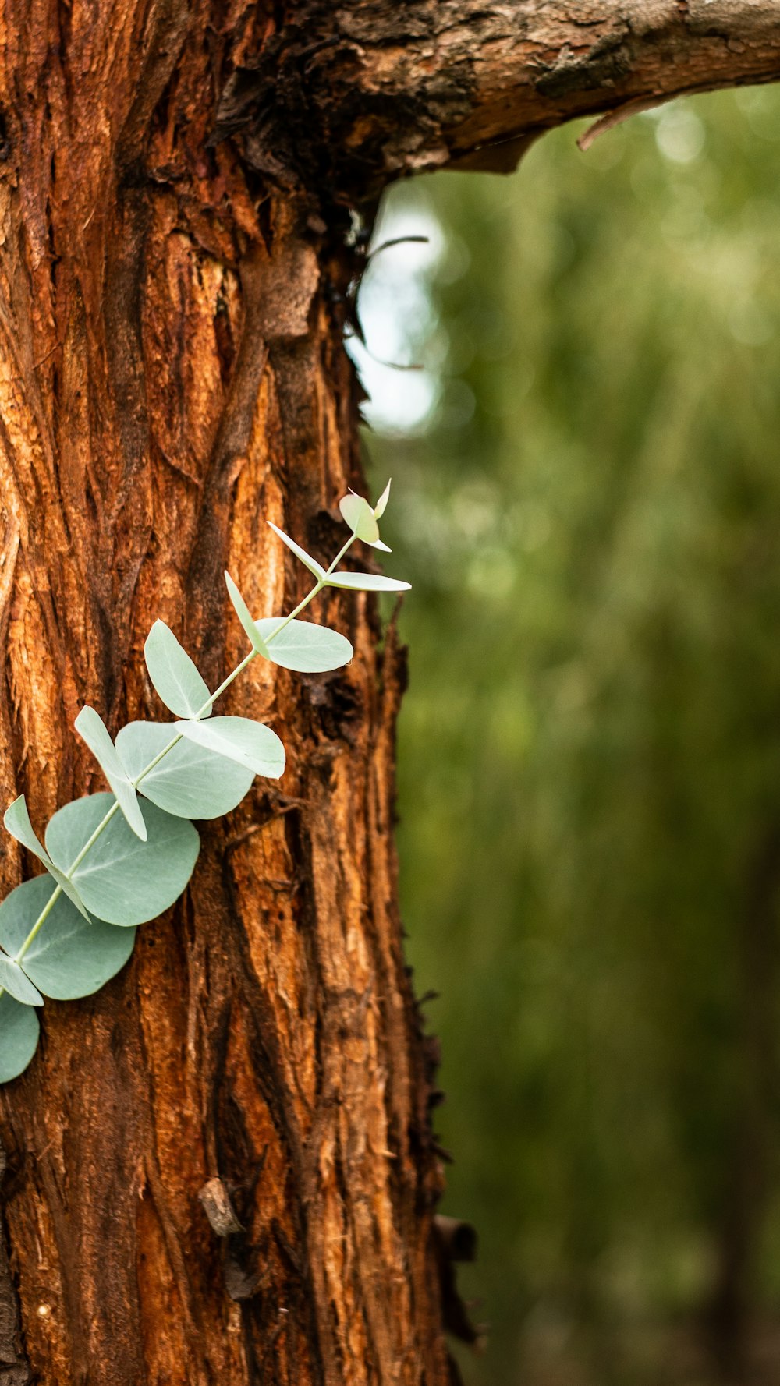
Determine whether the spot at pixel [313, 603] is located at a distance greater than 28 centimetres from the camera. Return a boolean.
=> true
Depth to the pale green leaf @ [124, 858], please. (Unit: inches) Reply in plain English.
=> The camera is separated from the pale green leaf @ [124, 858] by 17.2 inches.
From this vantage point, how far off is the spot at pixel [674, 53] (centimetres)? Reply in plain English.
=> The distance from the camera to the spot at pixel [674, 53] is 49.6 centimetres.
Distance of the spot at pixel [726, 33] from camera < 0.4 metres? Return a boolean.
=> false
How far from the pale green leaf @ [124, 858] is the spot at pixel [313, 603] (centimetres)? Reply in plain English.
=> Measured point to point, the spot at pixel [313, 603] and the pale green leaf @ [124, 858] are 11.9 centimetres apart.
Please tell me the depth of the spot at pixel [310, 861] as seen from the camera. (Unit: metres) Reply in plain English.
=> The camera is separated from the spot at pixel [310, 861] by 0.487 metres.
